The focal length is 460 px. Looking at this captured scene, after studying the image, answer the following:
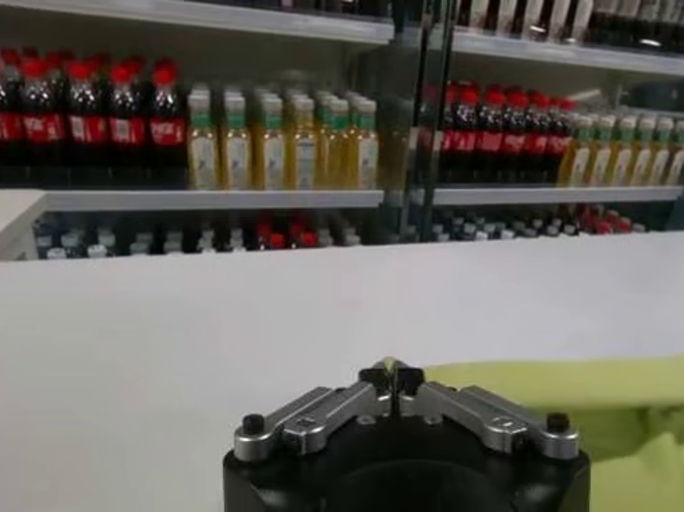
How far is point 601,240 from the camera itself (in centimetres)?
64.0

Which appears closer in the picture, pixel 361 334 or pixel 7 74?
pixel 361 334

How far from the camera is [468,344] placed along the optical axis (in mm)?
378

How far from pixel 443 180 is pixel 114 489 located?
1031mm

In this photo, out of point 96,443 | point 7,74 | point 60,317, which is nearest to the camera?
point 96,443

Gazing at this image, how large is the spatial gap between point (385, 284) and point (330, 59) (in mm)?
970

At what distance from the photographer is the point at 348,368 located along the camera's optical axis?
1.117ft

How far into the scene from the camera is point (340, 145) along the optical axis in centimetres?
104.6

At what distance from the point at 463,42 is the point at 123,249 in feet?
2.939

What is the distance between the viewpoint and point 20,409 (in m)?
0.284

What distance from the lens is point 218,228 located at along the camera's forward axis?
1.191 metres

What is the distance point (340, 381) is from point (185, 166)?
776 mm

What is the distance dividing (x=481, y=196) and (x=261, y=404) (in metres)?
0.963

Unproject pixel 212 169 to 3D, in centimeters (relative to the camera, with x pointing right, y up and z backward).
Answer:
(-26.9, 18.1, -97.3)

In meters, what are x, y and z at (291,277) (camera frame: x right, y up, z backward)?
(-0.050, -0.022, -0.467)

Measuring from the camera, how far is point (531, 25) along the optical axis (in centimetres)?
108.4

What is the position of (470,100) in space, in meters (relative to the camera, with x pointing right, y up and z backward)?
(0.312, 0.376, -1.103)

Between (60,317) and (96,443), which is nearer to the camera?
(96,443)

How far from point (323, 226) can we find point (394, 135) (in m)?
0.355

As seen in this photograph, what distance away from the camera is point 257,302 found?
420mm

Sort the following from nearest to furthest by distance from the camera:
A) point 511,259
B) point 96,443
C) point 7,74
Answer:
1. point 96,443
2. point 511,259
3. point 7,74

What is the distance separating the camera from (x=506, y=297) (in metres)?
0.460

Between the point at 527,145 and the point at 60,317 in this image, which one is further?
the point at 527,145
